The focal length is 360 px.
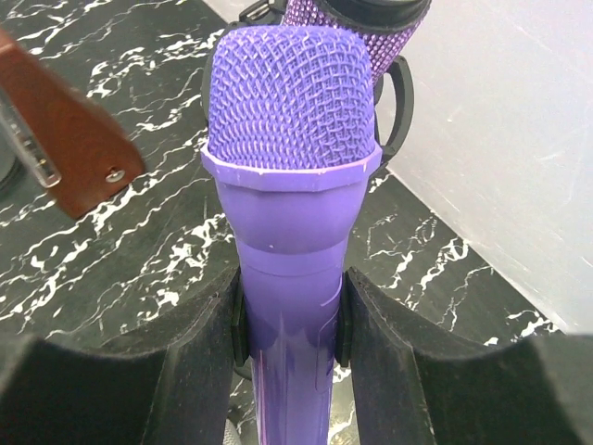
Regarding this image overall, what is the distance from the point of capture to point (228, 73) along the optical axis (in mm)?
84

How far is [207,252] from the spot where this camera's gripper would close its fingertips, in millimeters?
297

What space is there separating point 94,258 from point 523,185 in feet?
1.53

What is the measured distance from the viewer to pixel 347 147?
8.7 centimetres

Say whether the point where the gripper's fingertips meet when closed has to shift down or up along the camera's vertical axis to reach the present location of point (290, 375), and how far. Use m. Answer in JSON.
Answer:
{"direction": "down", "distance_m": 0.032}

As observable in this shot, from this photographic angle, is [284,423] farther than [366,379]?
Yes

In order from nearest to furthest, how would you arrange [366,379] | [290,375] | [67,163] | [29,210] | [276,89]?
1. [276,89]
2. [366,379]
3. [290,375]
4. [67,163]
5. [29,210]

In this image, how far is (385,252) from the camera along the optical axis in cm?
45.5

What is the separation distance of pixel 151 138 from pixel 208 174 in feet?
0.29

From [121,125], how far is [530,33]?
1.477 ft

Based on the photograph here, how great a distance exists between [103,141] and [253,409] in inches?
12.54

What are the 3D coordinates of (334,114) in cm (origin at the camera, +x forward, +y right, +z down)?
(8.3, 0.9, -2.6)

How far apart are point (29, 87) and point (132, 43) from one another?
0.27 meters

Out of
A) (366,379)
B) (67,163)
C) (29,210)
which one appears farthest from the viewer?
(29,210)

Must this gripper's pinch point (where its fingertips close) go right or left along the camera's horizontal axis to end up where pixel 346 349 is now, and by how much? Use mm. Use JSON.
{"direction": "right", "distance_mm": 19}

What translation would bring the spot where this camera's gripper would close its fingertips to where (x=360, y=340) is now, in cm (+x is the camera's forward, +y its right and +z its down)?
(-3.9, 2.1, 1.5)

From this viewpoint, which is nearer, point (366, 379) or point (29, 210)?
point (366, 379)

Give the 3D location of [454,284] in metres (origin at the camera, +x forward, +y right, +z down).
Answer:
(0.452, 0.197, 0.072)

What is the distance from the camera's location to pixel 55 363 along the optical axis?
0.04 m

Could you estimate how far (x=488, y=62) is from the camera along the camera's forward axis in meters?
0.31

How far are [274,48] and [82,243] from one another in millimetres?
415

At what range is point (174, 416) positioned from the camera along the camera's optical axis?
0.07 meters

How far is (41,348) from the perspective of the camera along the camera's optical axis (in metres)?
0.04

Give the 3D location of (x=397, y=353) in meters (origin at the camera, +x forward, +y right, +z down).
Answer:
(0.072, 0.020, 0.025)

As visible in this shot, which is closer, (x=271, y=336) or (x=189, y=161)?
(x=271, y=336)

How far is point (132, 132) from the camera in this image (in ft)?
1.53

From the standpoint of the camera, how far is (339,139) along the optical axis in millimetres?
85
